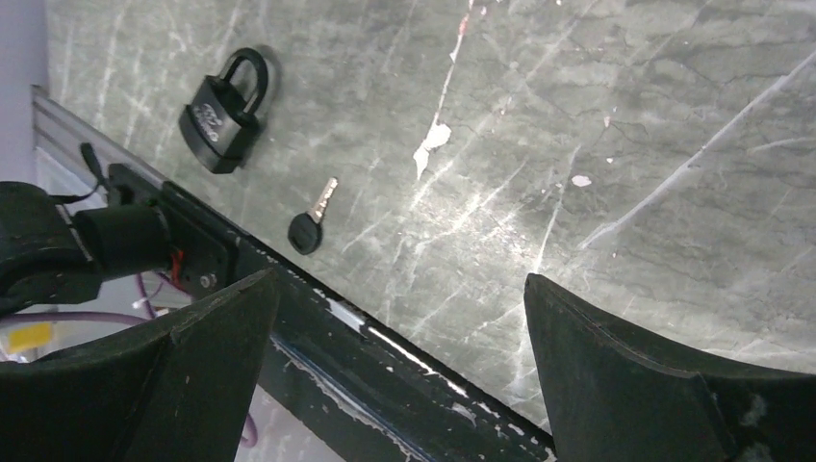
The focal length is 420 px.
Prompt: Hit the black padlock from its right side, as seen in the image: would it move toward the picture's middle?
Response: No

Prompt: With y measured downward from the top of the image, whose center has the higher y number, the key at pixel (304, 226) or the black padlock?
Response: The key

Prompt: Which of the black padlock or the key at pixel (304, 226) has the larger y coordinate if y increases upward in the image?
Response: The black padlock

